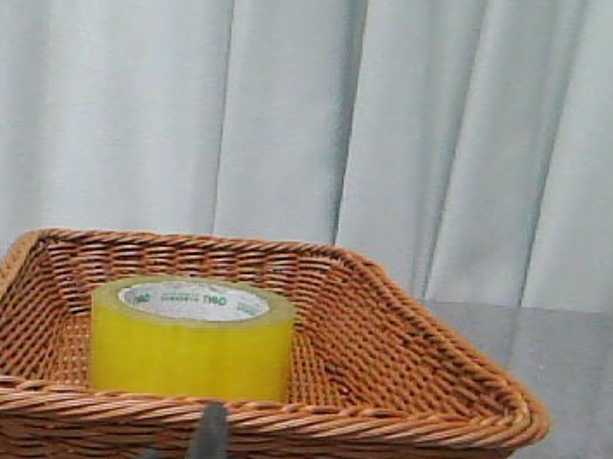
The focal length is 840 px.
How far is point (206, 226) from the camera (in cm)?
78.5
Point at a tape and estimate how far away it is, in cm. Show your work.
Location: (190, 335)
Edges: (91, 330), (292, 345)
Apparent size = √((292 − 91)² + (345 − 330)²) = 202 px
True size ≈ 10.5 cm
Depth = focal length × true size ÷ apparent size = 840 × 10.5 ÷ 202 = 43.7 cm
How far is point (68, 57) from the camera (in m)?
0.736
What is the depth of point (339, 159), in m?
0.777
